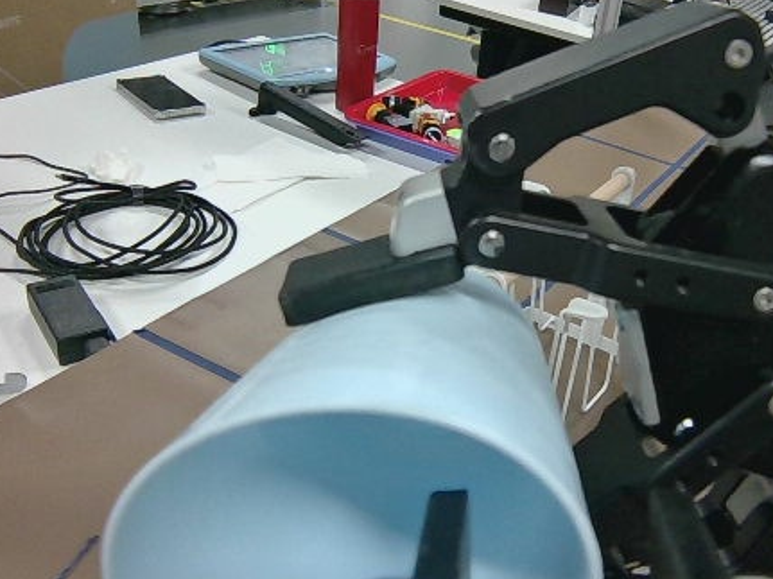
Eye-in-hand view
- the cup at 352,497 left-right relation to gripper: left
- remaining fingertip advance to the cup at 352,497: 1.9 cm
